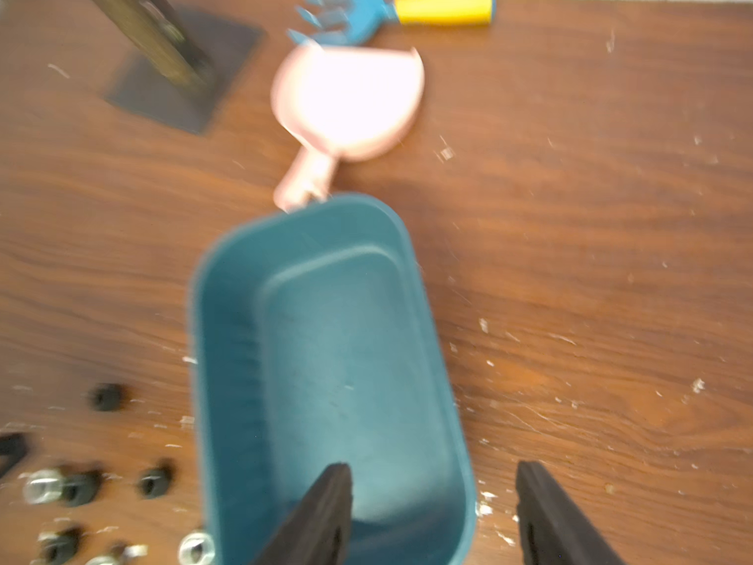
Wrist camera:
If this image loads line by line from the top down, which of the black nut at (109,392) or the silver nut at (198,548) appears on screen first? the black nut
If the black nut at (109,392) gets towed away from the middle of the image, which side goes first, left or right? left
Going by the picture, should the silver nut at (198,548) be shifted right or left to make it less off-centre? right
If you crop this photo a little at a time from the bottom edge, which of the silver nut at (198,548) or the black nut at (109,392) gets cut off first? the silver nut
If the image centre were the origin and the x-axis pointed right, would the silver nut at (198,548)'s x value be positive or negative? negative
If the camera were level and pointing due south, would the black nut at (109,392) be toward the east or west? east
